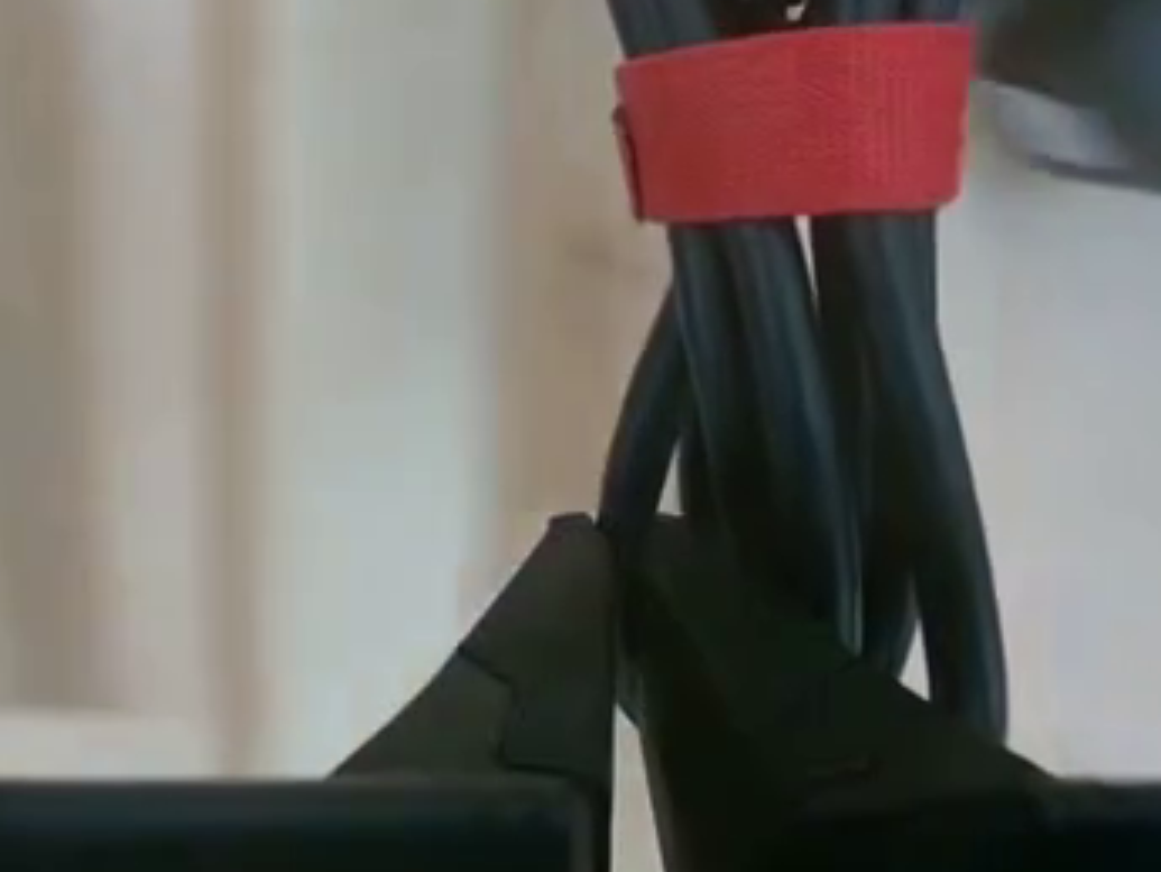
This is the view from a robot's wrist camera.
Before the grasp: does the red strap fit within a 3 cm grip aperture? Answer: Yes
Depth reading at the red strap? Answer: The z-distance from the camera to the red strap is 8.4 cm.
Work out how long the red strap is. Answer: The longest visible dimension of the red strap is 2.7 cm.
